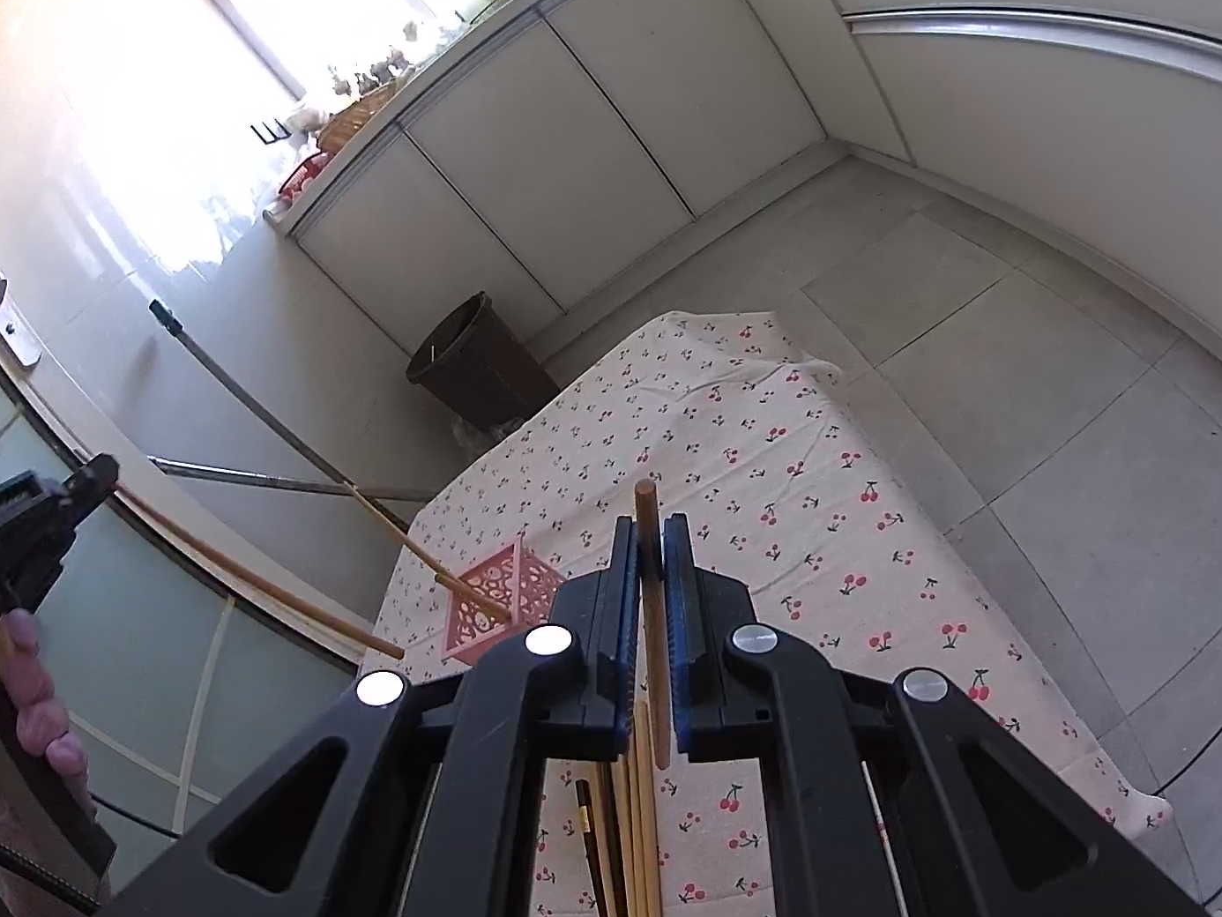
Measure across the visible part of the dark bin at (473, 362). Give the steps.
True size: about 21.5 cm
Opposite edges: (443, 401), (520, 342)
Size in pixels = sqrt((520 - 443)^2 + (401 - 342)^2) = 97 px
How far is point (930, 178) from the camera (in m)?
0.909
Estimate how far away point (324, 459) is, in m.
0.817
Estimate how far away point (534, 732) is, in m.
0.060
